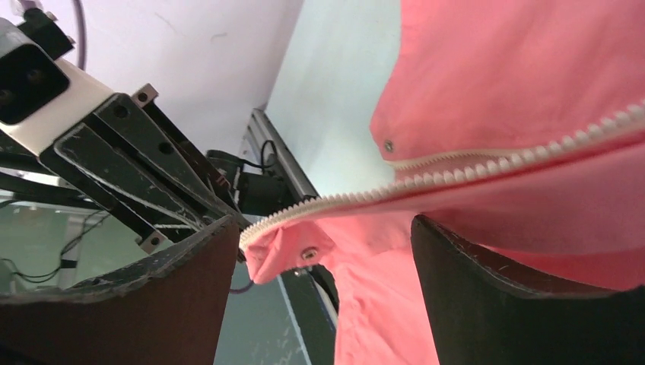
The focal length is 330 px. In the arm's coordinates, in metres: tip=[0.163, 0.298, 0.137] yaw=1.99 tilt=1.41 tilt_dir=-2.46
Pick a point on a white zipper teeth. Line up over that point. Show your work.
White zipper teeth: at (281, 217)
Going straight down, the gripper lands at: (495, 248)
Offset right in the picture ≈ -0.020 m
Offset up in the picture ≈ 0.006 m
Picture right, in the arm's axes = (cos(yaw), sin(yaw)) = (cos(1.99), sin(1.99)) = (-0.407, 0.913)
Picture up, in the arm's axes = (-sin(yaw), cos(yaw)) = (-0.913, -0.407)
Move = offset right × picture right + offset up × picture up = -0.020 × (-0.407, 0.913) + 0.006 × (-0.913, -0.407) = (0.003, -0.021) m
New position = tip + move = (0.163, 0.298) + (0.003, -0.021) = (0.166, 0.277) m
Distance to move = √(0.003² + (-0.021)²) = 0.021 m
Lined up already (within 0.02 m)? 0.021 ≥ 0.02, so no
